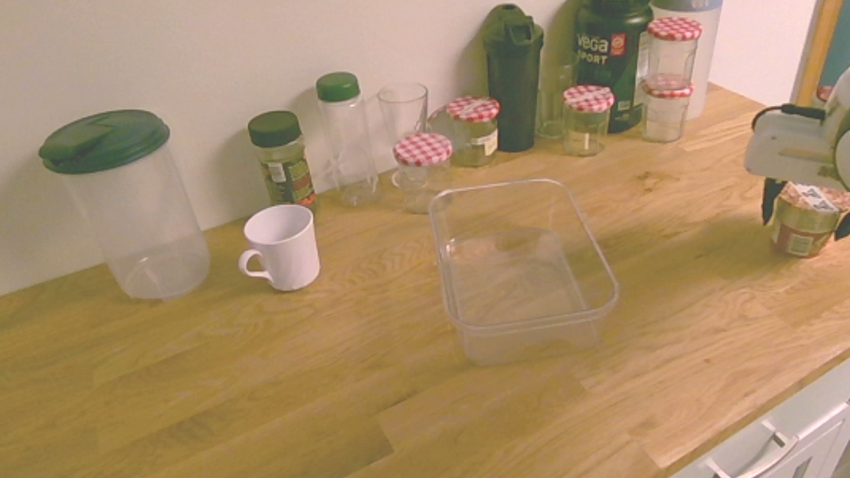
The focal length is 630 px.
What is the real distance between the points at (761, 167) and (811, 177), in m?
0.05
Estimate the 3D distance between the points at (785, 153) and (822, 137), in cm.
4.1
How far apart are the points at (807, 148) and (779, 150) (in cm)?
2.7
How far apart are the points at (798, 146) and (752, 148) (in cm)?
4.5
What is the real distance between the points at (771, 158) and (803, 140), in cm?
4.0
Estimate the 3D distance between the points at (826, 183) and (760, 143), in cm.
9.0
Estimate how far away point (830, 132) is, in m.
0.63
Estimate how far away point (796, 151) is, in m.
0.67
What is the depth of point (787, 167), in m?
0.69
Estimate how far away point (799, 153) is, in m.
0.68
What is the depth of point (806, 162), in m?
0.68
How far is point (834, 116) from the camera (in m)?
0.61
